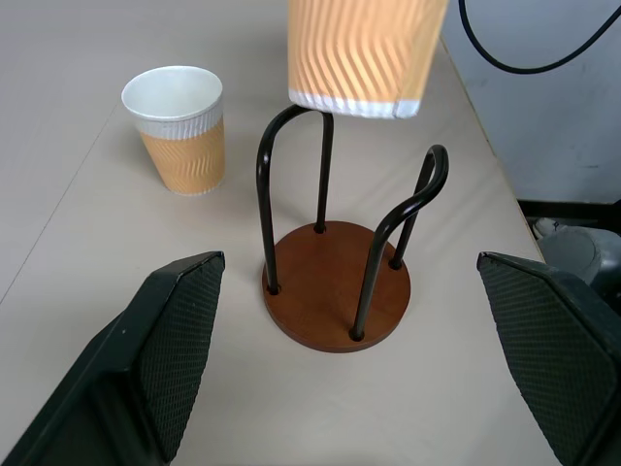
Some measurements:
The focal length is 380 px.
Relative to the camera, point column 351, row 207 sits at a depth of 13 inches.
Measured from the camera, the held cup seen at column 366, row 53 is 5 inches away.
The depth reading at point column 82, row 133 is 15 inches.
